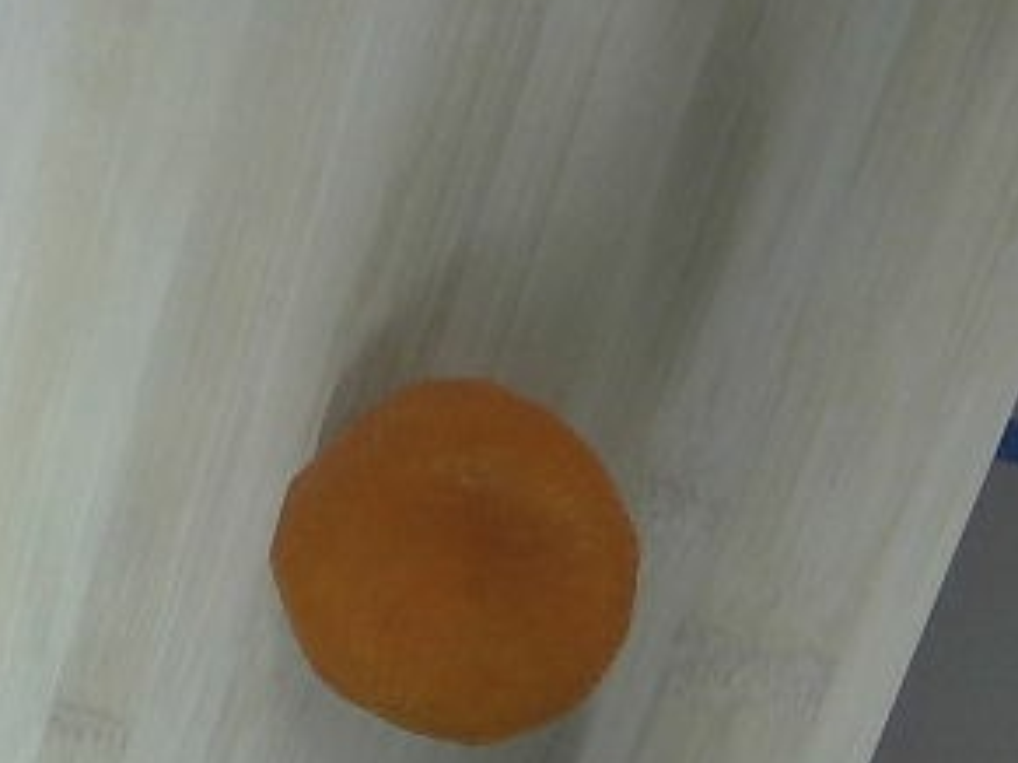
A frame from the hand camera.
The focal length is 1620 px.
Prompt: Dragging the wooden cutting board at <355, 103> to the left in the image: away from the centre or toward the centre?
Response: Away from the centre.

Prompt: Would it be wrong to call the wooden cutting board at <355, 103> the larger one compared with the orange at <456, 540>?
Response: No.

Prompt: If both were moved onto an empty tray, which would take up more of its surface, the orange at <456, 540> or the wooden cutting board at <355, 103>?
Response: The wooden cutting board.

Prompt: Which image direction, right or left, takes a centred tool toward the wooden cutting board at <355, 103>?
Response: Left.

